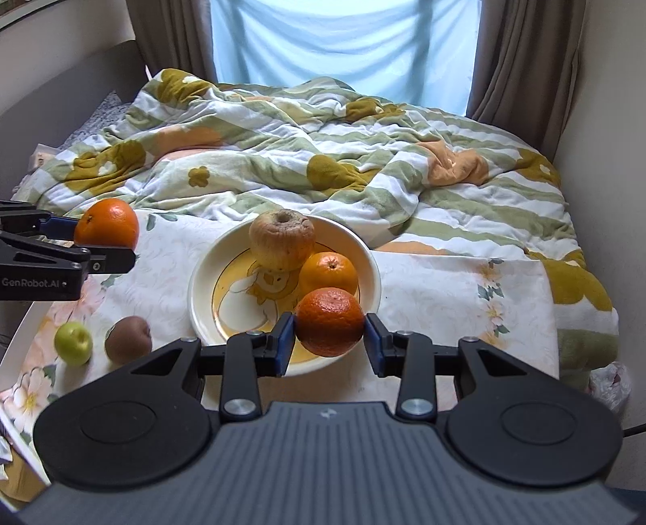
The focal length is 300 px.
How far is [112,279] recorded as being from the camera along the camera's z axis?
330mm

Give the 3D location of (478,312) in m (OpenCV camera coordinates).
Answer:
(0.168, 0.072, 0.300)

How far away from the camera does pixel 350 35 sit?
44.30 inches

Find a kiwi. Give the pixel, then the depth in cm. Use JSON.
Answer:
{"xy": [128, 340], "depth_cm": 24.1}

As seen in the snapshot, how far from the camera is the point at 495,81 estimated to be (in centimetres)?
95.1

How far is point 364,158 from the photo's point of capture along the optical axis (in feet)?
2.694

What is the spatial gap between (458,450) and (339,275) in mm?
237

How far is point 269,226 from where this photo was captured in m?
0.297

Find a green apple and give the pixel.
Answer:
(73, 343)

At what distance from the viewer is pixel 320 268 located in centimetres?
28.2

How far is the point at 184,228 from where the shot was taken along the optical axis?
0.393 m

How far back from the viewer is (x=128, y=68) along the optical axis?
3.637 feet

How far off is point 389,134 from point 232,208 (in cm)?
53.9

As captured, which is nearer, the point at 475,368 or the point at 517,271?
the point at 475,368

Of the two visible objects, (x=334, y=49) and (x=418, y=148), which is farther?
(x=334, y=49)

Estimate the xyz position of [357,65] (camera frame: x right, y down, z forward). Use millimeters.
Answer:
(144, -860, 1226)

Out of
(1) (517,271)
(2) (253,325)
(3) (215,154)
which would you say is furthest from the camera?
(3) (215,154)

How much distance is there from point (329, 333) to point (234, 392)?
0.067 m

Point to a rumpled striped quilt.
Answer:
(323, 154)

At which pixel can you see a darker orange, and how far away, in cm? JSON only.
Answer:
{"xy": [329, 321], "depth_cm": 12.6}

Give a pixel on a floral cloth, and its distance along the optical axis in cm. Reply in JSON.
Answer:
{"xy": [444, 290], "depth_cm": 32.3}

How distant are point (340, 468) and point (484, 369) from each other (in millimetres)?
49
